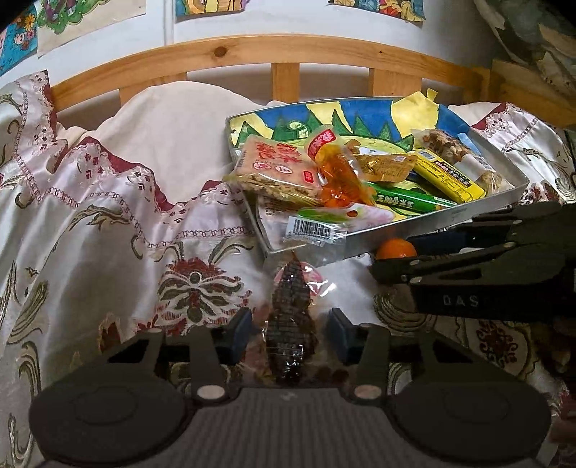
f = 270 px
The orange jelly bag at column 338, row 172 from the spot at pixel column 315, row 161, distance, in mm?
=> Around 24 mm.
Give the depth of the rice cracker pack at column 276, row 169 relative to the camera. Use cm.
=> It's 21.6 cm away.
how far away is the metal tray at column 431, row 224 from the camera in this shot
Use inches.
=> About 8.5 in.
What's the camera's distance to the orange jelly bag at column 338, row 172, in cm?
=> Maybe 22.2 cm.
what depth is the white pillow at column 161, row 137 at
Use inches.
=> About 11.5 in.
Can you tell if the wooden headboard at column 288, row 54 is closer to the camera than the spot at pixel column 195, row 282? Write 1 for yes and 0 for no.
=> 0
